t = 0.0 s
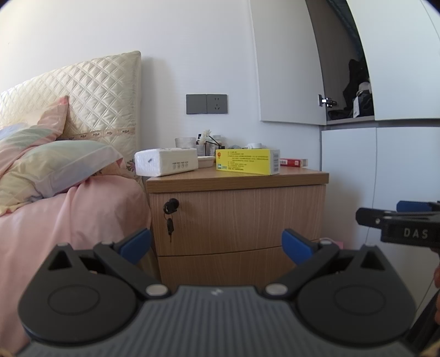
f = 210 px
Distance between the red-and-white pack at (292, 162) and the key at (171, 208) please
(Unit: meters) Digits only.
0.383
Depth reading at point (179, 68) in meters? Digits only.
0.771
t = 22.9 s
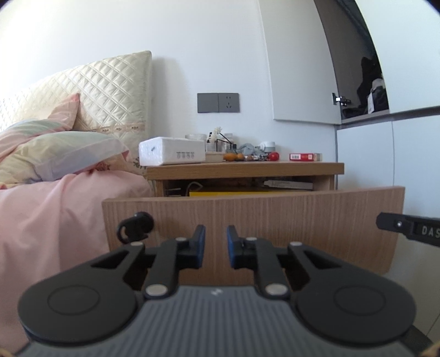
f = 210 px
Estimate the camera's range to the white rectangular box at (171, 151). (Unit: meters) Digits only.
0.420
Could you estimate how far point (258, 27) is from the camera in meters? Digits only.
0.764
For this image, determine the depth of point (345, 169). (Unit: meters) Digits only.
0.796
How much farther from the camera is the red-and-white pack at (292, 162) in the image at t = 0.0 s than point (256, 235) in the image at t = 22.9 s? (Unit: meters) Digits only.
0.372
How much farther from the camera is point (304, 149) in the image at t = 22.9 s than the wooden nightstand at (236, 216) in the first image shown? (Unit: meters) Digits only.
0.428
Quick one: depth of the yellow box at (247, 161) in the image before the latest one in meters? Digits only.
0.444
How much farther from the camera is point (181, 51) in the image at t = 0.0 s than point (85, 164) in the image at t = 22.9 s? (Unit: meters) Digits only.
0.365
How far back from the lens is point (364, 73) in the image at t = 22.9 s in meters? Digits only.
0.761
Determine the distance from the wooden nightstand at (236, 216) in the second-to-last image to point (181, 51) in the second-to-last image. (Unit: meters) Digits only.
0.755
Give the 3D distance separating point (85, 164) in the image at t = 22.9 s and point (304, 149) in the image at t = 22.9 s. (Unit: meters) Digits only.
0.837
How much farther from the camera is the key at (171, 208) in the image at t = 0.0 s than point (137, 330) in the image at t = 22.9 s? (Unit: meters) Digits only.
0.341
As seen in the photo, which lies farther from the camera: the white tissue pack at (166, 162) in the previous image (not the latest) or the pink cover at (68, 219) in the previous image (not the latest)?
white tissue pack
